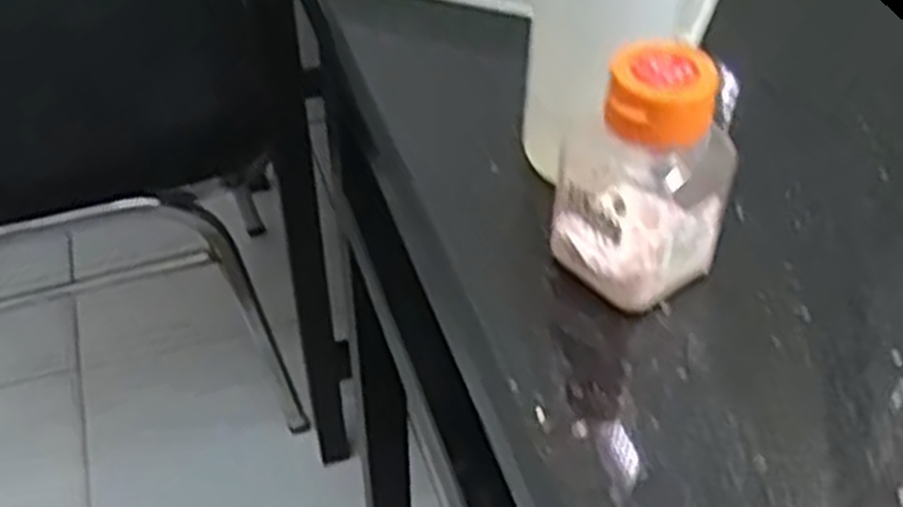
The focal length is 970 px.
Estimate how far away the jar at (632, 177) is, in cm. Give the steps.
Endpoints: (685, 42), (614, 308)
Physical size ≈ 8.3 cm
Size in pixels = √((685 - 614)² + (308 - 42)²) = 275 px
Distance = focal length · physical size / size in pixels = 970 · 8.3 / 275 = 29.3 cm
